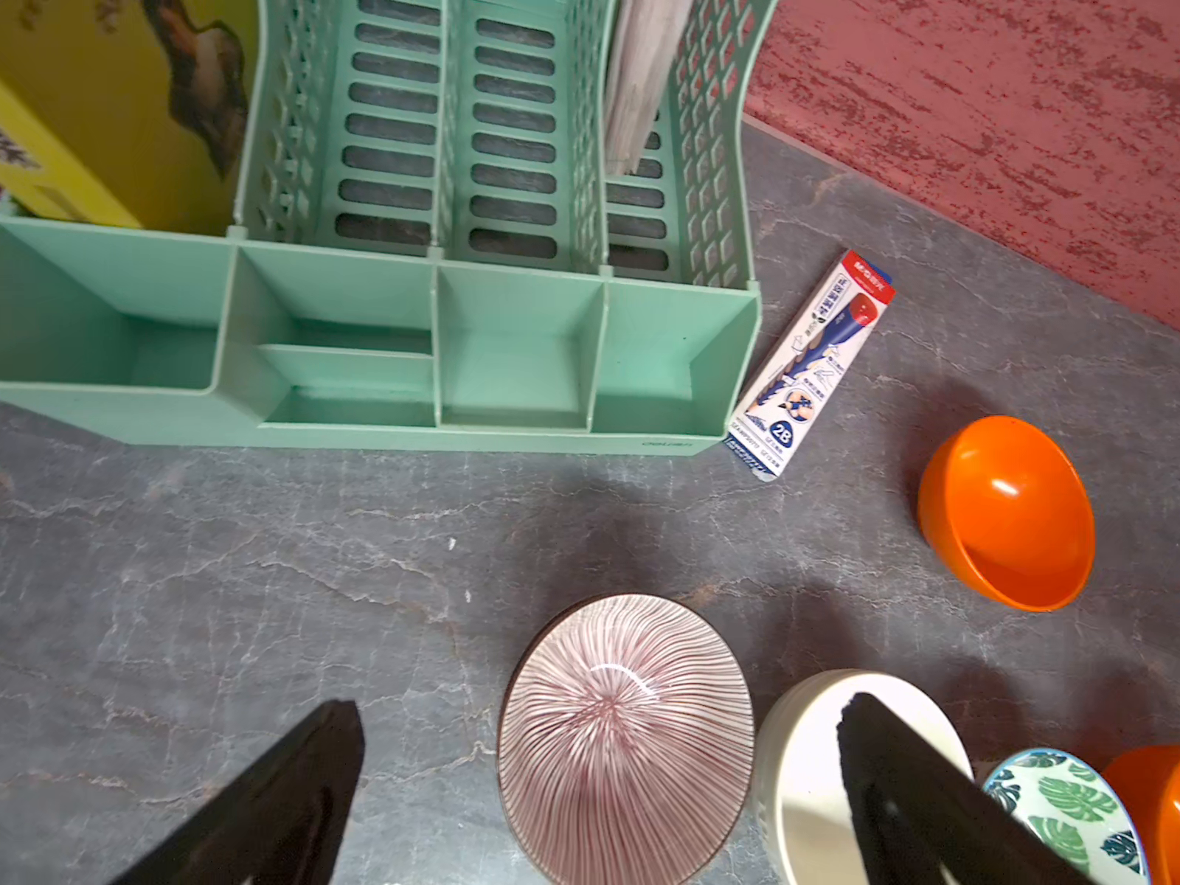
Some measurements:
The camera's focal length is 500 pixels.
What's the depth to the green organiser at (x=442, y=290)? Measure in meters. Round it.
0.23
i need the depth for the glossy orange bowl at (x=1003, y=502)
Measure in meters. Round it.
0.35
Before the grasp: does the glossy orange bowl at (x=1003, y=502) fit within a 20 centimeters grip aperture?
Yes.
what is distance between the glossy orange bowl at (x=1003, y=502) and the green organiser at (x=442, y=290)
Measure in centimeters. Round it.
39
